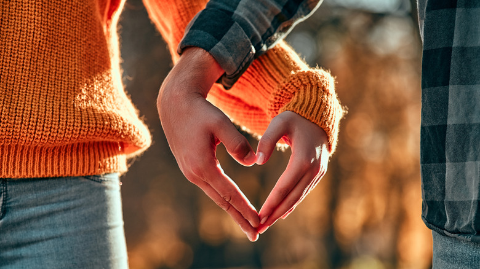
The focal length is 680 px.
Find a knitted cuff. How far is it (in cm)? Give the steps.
Location: (310, 101)
Edges: (284, 81), (339, 121)
Size in the image = sqrt((339 - 284)**2 + (121 - 81)**2) = 68 px
Physical size ~ 7.1 cm
Depth = focal length * physical size / size in the image = 680 * 7.1 / 68 = 71.0 cm
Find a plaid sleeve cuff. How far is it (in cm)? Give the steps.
Location: (220, 43)
Edges: (195, 16), (245, 69)
Size in the image = sqrt((245 - 195)**2 + (69 - 16)**2) = 73 px
Physical size ~ 8.0 cm
Depth = focal length * physical size / size in the image = 680 * 8.0 / 73 = 74.5 cm
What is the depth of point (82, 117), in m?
0.717
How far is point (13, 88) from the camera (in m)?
0.703
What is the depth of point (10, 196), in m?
0.700
